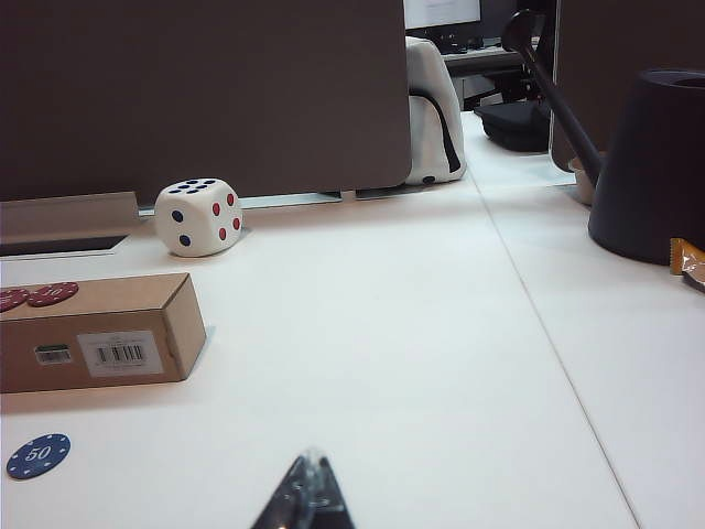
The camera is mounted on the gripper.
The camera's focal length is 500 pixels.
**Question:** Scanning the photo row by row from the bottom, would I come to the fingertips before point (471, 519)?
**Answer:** no

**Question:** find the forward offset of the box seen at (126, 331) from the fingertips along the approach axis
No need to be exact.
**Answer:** 24 centimetres

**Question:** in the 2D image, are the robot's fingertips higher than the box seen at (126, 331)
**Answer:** no

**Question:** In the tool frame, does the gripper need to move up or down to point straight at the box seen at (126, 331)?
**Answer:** down

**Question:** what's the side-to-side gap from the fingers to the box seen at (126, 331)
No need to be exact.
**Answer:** 17 centimetres to the left

